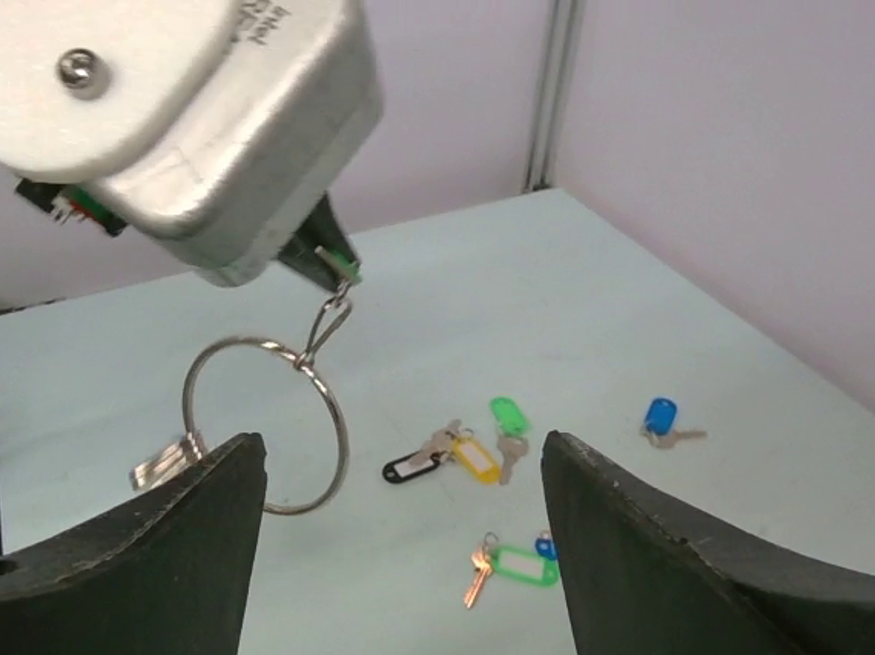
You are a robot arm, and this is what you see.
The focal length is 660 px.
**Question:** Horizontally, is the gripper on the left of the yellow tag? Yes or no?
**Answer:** Yes

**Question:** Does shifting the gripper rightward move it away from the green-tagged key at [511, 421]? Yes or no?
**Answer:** No

